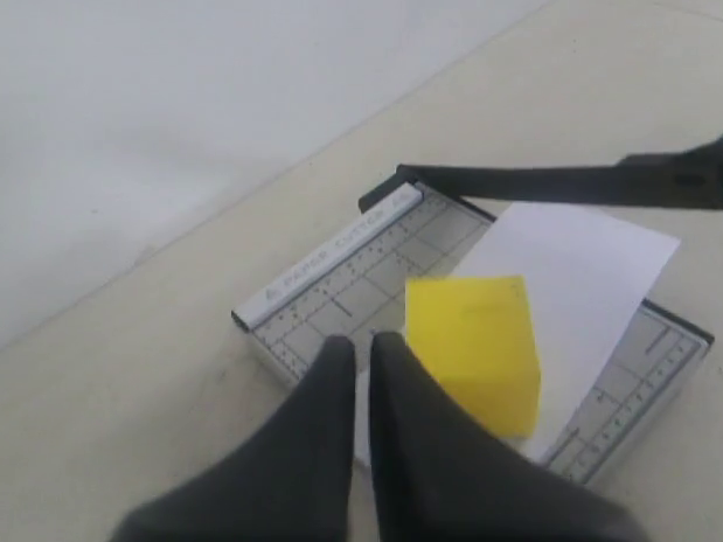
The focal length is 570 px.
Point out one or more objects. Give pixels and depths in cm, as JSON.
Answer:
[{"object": "paper", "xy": [586, 264], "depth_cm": 38.1}, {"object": "grey gridded trimmer", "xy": [328, 282], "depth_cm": 40.1}, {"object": "cutter blade", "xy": [553, 183], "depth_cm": 34.9}, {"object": "yellow cube", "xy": [471, 348], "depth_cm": 28.4}]

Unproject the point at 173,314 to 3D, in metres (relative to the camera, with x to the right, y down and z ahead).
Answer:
(-0.146, 0.034, 0.450)

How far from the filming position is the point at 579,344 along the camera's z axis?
13.46 inches

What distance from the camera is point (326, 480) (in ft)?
0.212

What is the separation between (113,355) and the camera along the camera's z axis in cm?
43.2

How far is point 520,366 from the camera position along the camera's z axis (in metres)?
0.273

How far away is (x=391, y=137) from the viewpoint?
22.12 inches

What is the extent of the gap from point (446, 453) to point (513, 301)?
236mm

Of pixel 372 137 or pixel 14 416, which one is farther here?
pixel 372 137

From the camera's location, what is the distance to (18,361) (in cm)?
44.0

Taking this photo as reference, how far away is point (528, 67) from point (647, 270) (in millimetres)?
325

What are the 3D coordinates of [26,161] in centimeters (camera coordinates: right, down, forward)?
(-22.4, -7.3, 38.5)

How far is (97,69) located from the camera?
0.382 metres

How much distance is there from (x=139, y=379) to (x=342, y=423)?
371 mm

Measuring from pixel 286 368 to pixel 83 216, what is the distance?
0.675 feet

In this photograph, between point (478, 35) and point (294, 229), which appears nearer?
point (294, 229)

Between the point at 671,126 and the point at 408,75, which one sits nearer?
the point at 671,126

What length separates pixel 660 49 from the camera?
1.961 feet
